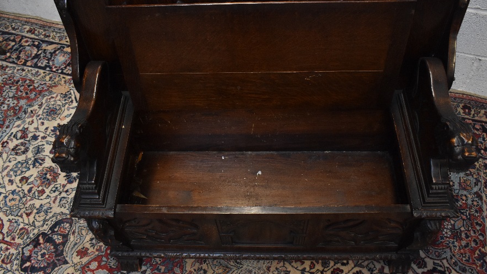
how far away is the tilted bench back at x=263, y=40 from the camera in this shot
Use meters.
The tilted bench back at x=263, y=40 sits about 1.559 meters away.
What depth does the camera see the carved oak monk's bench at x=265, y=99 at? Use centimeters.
169.5 centimeters from the camera.
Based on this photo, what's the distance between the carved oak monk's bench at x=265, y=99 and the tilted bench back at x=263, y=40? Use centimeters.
They're about 20.1 centimeters apart.
